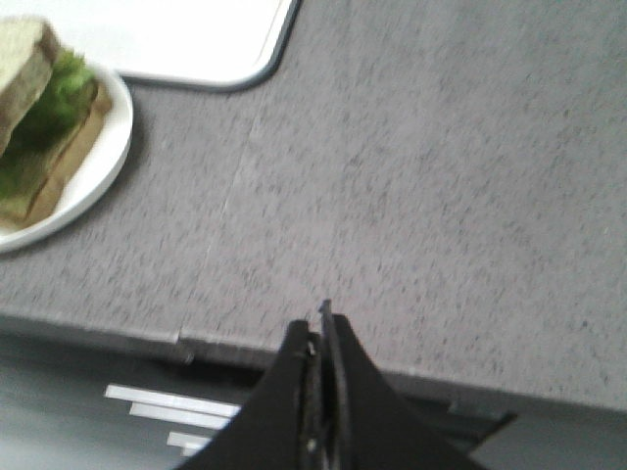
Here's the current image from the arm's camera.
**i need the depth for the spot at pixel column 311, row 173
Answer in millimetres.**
347 mm.

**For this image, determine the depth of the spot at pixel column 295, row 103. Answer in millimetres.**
387 mm.

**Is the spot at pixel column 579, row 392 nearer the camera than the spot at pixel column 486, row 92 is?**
Yes.

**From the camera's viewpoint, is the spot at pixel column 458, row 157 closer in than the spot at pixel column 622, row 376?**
No.

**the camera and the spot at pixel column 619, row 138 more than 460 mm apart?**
No.

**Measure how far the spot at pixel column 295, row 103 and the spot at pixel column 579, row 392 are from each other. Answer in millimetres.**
274 mm.

